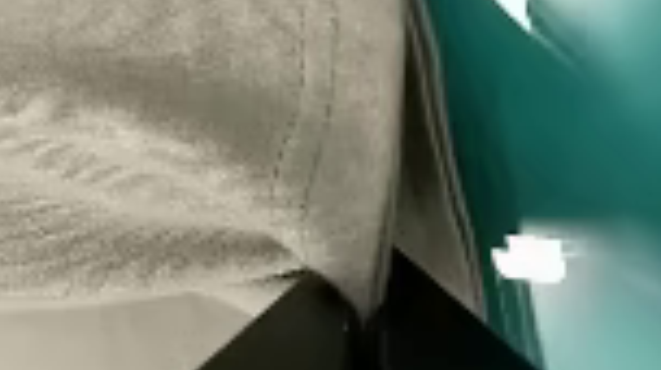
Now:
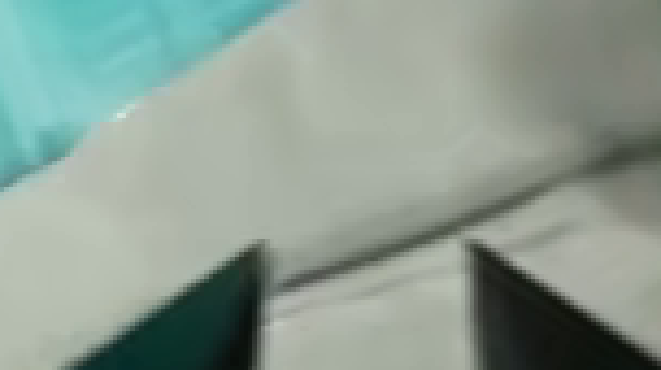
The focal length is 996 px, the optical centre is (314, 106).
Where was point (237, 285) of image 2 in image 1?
on the gripper
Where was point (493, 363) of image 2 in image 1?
on the gripper
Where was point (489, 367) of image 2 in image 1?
on the gripper
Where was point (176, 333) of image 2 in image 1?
on the gripper
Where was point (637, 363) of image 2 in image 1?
on the gripper
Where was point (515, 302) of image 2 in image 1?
on the gripper
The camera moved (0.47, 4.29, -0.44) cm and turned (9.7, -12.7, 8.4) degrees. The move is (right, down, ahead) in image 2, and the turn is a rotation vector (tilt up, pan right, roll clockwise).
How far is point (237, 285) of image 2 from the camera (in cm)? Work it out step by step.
Match in image 1: it moves with the camera, so can't triangulate
Depth by eye ≈ 14.5 cm
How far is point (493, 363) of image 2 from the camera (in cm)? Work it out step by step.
Match in image 1: it moves with the camera, so can't triangulate
Depth by eye ≈ 14.4 cm
